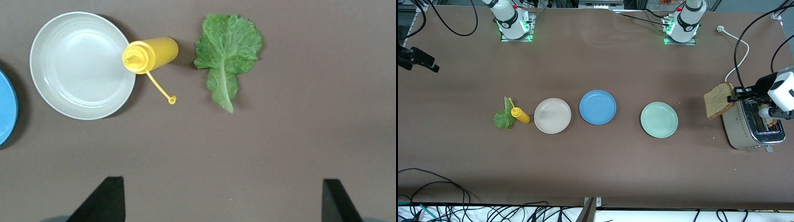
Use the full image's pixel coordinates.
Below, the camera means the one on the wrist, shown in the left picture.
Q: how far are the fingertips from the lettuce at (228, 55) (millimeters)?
433
